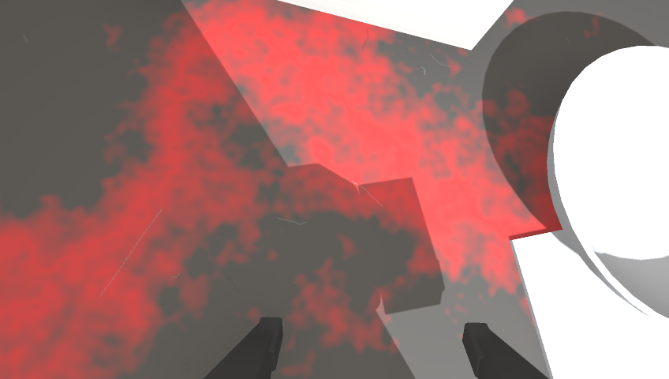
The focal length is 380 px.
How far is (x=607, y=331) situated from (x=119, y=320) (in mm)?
208

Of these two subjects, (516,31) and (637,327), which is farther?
(516,31)

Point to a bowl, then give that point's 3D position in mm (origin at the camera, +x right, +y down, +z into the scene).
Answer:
(618,174), at (142, -8, 190)

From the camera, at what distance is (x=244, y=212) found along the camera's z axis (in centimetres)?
16.2

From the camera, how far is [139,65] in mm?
171

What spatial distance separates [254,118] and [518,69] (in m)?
0.14

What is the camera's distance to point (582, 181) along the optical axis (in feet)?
0.61

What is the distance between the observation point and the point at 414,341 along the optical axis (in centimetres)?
16.1

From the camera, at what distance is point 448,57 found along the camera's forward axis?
0.20m

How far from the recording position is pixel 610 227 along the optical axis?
7.17 inches

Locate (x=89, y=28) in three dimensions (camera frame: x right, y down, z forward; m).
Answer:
(-0.110, -0.073, 0.171)

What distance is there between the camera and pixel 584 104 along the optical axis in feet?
0.60

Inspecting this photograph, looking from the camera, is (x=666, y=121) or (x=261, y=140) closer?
(x=261, y=140)

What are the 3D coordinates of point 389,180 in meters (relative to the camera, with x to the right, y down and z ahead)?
(0.025, -0.004, 0.177)

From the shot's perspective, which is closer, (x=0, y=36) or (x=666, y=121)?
(x=0, y=36)

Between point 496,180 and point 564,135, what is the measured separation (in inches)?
1.46

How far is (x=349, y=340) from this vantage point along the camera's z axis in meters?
0.16

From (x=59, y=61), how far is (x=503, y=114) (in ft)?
0.69
